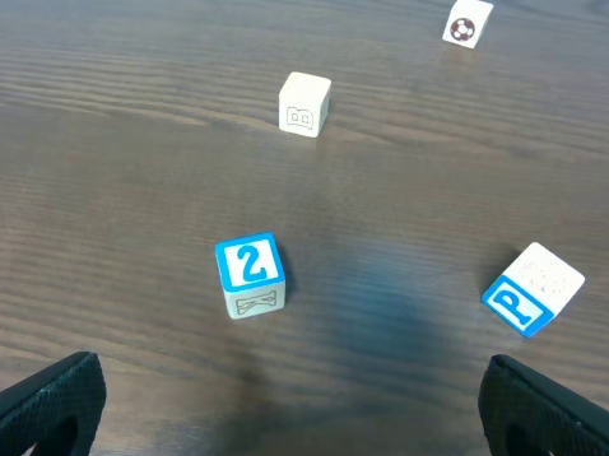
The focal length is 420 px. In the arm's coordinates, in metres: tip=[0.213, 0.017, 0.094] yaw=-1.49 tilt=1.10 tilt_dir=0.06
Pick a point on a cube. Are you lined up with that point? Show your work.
Cube: at (530, 293)
Spot straight below the gripper: (277, 454)
Gap right in the image: about 0.120 m
Gap up in the image: about 0.066 m
Image right, in the arm's axes = (cos(yaw), sin(yaw)) = (cos(-1.49), sin(-1.49)) = (0.081, -0.997)
Image up, in the arm's axes = (-sin(yaw), cos(yaw)) = (0.997, 0.081)
Move = gap right * image right + gap up * image up = 0.120 * (0.081, -0.997) + 0.066 * (0.997, 0.081) = (0.076, -0.114) m
Goal = tip + move = (0.213, 0.017) + (0.076, -0.114) = (0.289, -0.097) m
Distance to move = sqrt(0.076^2 + (-0.114)^2) = 0.137 m
Lined up (within 0.02 m)? 0.137 >= 0.02, so no
